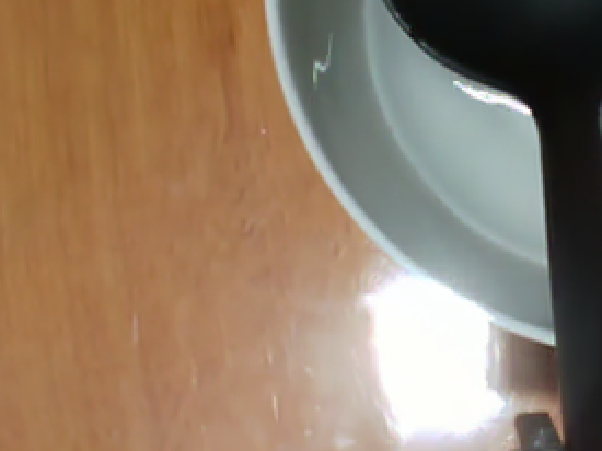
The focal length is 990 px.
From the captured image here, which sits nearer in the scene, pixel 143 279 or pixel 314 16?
pixel 314 16

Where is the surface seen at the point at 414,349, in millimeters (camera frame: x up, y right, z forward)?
(-39, 35, 308)

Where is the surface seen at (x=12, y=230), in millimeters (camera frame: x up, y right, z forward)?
(-2, -95, 345)

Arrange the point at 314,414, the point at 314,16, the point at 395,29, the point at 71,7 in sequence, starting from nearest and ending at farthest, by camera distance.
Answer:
the point at 314,16, the point at 395,29, the point at 314,414, the point at 71,7

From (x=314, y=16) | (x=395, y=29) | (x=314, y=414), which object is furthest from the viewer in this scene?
(x=314, y=414)

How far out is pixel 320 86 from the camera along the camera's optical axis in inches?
9.69

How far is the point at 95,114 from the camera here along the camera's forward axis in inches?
13.26

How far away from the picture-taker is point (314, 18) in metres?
0.251

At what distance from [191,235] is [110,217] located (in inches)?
1.11

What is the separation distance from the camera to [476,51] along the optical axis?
0.269 metres

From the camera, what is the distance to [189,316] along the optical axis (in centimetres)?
32.8

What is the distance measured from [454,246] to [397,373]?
0.235ft

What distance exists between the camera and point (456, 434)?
0.304m

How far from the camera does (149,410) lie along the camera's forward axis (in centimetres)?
33.1

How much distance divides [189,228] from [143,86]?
4.9 cm

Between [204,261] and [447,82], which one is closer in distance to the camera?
[447,82]

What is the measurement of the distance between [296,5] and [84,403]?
16.1cm

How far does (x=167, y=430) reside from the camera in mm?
329

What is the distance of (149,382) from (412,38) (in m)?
0.142

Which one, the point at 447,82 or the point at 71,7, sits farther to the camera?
the point at 71,7

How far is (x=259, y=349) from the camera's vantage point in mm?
321

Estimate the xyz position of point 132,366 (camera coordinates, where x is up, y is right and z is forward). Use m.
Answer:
(-0.046, -0.054, 0.333)

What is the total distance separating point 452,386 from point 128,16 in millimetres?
159
